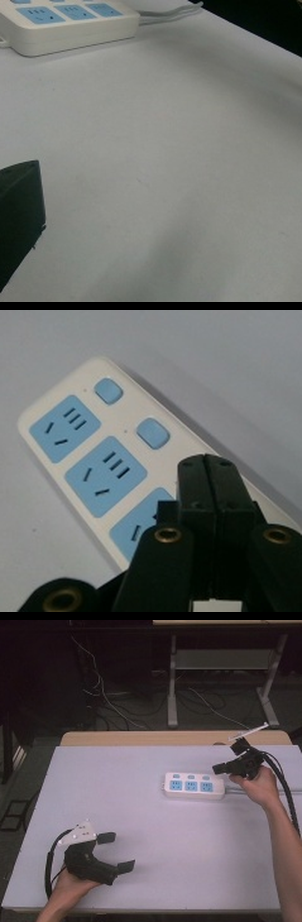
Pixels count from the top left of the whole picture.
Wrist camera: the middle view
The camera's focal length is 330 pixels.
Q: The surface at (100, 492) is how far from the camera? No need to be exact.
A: Approximately 168 millimeters.
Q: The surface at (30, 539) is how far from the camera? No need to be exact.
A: Approximately 200 millimeters.
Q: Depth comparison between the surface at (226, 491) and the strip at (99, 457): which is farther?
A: The strip at (99, 457).
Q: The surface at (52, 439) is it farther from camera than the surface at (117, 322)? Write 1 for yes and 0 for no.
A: 0
